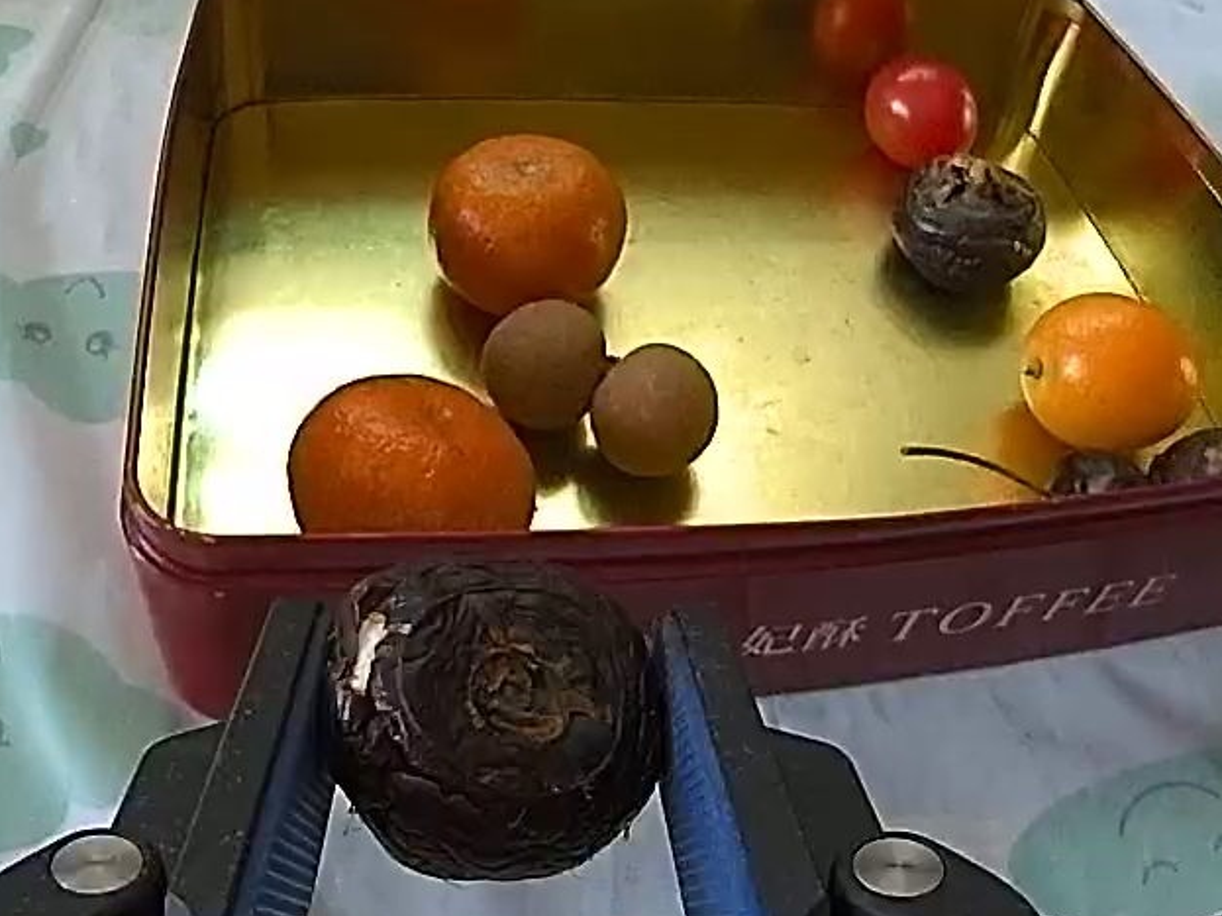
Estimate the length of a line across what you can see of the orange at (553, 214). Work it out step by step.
Real size ≈ 4.1 cm
Opposite edges: (432, 240), (622, 200)
Size in pixels = √((622 − 432)² + (240 − 200)²) = 194 px
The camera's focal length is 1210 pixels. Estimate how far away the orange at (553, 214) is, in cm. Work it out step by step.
Distance = focal length × real size ÷ size in pixels = 1210 × 4.1 ÷ 194 = 25.6 cm
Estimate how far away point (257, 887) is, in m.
0.078
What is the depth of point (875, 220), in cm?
29.8
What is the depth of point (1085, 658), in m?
0.208
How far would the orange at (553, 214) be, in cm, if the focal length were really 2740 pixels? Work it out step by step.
Distance = focal length × real size ÷ size in pixels = 2740 × 4.1 ÷ 194 = 57.9 cm
